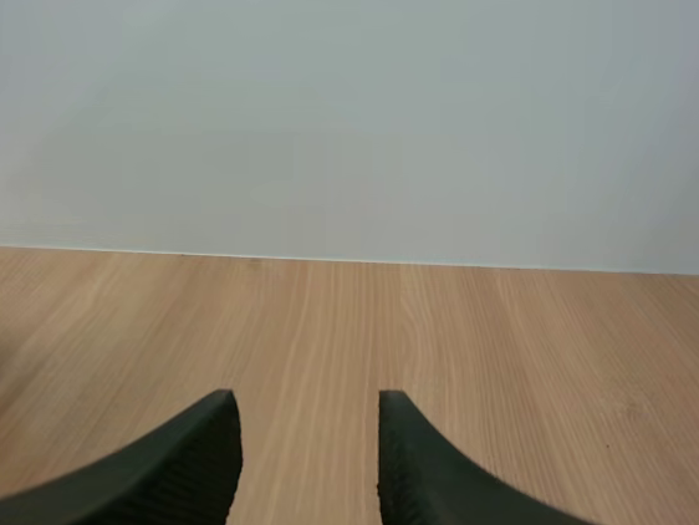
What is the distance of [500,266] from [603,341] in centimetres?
11.6

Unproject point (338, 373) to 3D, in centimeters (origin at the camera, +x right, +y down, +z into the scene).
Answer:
(-0.7, 7.4, 31.9)

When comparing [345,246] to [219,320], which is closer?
[219,320]

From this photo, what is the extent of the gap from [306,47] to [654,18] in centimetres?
23.9

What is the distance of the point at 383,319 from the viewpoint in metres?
0.371

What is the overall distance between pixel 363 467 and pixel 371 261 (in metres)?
0.218

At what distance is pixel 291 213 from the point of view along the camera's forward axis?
1.386 feet

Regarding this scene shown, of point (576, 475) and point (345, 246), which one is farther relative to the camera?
point (345, 246)

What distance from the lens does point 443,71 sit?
1.150ft

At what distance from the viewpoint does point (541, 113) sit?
0.362m

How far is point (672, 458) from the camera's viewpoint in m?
0.260

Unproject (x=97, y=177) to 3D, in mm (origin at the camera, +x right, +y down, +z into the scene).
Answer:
(-214, -73, 417)

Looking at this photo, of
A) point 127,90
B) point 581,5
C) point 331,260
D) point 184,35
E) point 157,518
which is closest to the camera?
point 157,518

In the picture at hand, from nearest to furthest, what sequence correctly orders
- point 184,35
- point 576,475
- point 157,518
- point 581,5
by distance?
point 157,518 → point 576,475 → point 581,5 → point 184,35

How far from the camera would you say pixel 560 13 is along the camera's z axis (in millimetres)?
325

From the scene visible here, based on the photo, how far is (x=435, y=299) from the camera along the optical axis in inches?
15.49

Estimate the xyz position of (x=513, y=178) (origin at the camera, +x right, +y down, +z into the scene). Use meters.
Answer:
(0.134, -0.069, 0.391)

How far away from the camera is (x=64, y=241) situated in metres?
0.456

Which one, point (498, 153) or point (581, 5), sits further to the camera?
point (498, 153)

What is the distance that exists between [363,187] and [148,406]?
9.07 inches

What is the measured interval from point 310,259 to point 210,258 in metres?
0.092

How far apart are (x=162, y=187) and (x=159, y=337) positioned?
13.9 cm

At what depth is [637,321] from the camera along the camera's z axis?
0.369m
